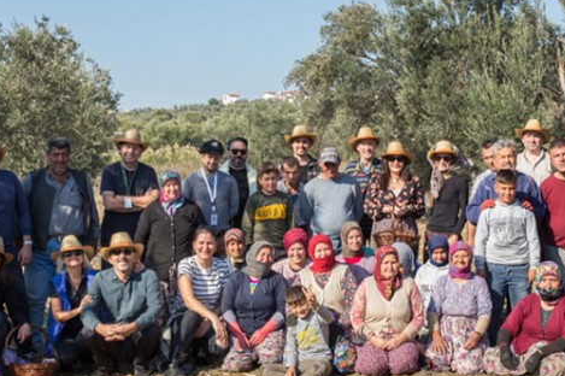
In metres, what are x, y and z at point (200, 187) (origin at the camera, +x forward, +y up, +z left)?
(8.39, 0.01, 0.87)

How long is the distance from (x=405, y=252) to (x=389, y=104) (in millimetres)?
15359

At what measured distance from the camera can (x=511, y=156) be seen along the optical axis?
24.5ft

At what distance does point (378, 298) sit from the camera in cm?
733

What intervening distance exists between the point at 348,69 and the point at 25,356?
16953 millimetres

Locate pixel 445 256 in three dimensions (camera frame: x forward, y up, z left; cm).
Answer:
(777, -67, -161)

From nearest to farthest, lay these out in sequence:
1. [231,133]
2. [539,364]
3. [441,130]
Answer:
[539,364] < [441,130] < [231,133]

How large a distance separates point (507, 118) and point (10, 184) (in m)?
13.7

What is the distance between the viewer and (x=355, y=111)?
23.4m

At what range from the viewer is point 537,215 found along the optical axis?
7655 mm

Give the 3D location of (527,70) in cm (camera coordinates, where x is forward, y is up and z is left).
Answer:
(1948, 291, -605)

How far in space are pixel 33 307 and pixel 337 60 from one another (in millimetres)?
16721

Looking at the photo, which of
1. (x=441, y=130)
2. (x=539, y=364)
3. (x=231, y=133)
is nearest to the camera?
(x=539, y=364)

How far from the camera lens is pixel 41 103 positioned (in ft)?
61.0

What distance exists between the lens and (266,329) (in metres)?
7.36

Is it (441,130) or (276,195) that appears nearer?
(276,195)

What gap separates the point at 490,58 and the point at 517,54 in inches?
38.0

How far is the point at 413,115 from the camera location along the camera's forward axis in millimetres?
21376

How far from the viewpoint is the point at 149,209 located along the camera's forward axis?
809cm

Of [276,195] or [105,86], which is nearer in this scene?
[276,195]

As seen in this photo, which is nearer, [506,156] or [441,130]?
[506,156]

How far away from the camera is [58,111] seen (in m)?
18.9

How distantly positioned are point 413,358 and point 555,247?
183 centimetres
